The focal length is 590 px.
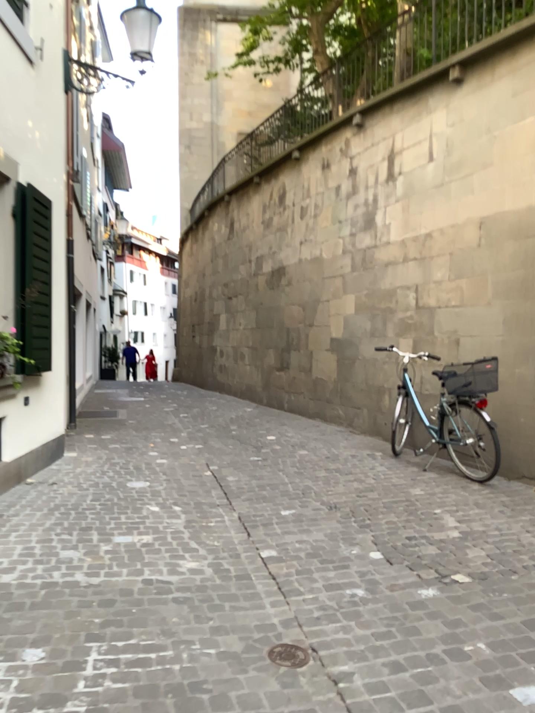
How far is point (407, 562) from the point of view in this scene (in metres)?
3.27

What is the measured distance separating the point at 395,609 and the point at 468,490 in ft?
7.01

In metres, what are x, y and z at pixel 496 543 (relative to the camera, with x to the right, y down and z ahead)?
(1.39, 1.18, 3.54)

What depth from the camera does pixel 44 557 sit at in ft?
10.5

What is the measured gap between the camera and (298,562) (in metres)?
3.31

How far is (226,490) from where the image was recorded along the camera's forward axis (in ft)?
15.6

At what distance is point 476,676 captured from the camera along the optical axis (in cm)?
221

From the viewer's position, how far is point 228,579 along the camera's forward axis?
3068 mm

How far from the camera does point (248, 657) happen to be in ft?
7.65

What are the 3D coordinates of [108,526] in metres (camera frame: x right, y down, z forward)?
(-1.00, 1.13, 3.73)

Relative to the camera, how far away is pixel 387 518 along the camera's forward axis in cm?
403

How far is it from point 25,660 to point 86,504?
1.96 m

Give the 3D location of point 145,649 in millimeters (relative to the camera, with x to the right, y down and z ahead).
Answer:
(-484, 1197, 2334)

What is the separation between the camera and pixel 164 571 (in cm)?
311
